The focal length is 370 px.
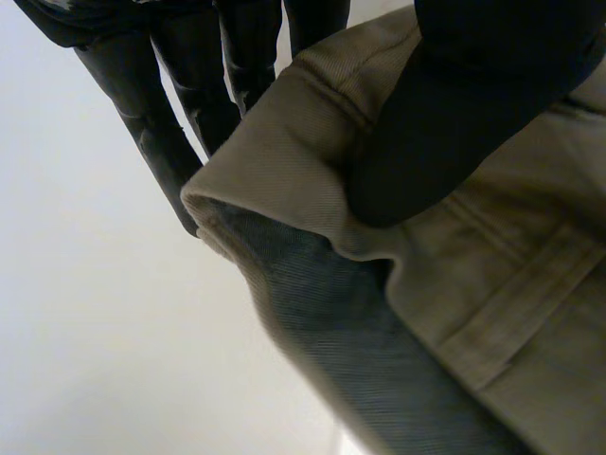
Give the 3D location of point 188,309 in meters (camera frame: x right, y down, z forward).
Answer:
(-0.173, 0.119, 0.560)

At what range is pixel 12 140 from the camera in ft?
1.867

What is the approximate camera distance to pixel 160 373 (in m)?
0.562

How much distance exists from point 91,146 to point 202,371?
1.254 ft

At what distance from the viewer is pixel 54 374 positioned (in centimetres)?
57.0

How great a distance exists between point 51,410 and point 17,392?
5.8 cm

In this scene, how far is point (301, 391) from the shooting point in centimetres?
52.1

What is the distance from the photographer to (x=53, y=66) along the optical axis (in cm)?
56.6

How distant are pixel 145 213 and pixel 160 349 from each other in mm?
207

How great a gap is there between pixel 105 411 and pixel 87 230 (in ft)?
0.921

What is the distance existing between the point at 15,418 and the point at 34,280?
0.214 m

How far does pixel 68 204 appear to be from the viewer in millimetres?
569

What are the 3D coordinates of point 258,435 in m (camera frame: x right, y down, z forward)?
(-0.065, 0.290, 0.523)

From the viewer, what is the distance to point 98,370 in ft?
1.866

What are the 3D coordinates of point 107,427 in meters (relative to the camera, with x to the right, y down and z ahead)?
(-0.303, 0.305, 0.568)

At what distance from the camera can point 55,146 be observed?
56.9cm

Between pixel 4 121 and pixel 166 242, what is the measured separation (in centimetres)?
31.4

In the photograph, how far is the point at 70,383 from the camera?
571mm
